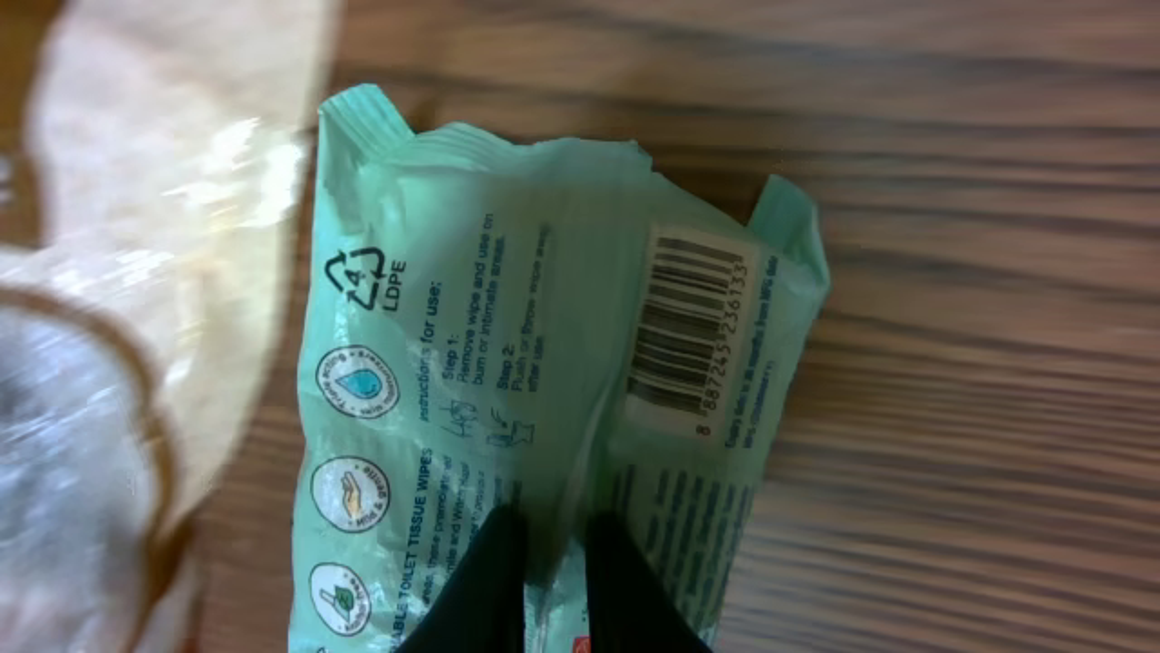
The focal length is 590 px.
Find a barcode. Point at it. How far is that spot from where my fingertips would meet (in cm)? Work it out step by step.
Where the fingertips would meet: at (573, 539), depth ≈ 9.5 cm
Barcode: at (698, 272), depth ≈ 8.6 cm
Ahead = object depth − fingertip depth = 8.6 − 9.5 = -0.9 cm
Right of the fingertips ≈ 1.8 cm
Down from the fingertips ≈ -4.2 cm
Straight-line distance = √(ahead² + right² + down²) = √((-0.9)² + 1.8² + (-4.2)²) = 4.7 cm
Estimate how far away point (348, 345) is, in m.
0.09
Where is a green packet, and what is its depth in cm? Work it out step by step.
Position in the image: (557, 320)
Edge pixels: (299, 366), (779, 408)
Apparent span = √((779 − 299)² + (408 − 366)²) = 482 px
Actual span ≈ 7.8 cm
Depth = focal length × actual span / apparent span = 590 × 7.8 / 482 = 9.5 cm
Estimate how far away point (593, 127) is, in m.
0.10
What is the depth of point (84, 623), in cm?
12.2
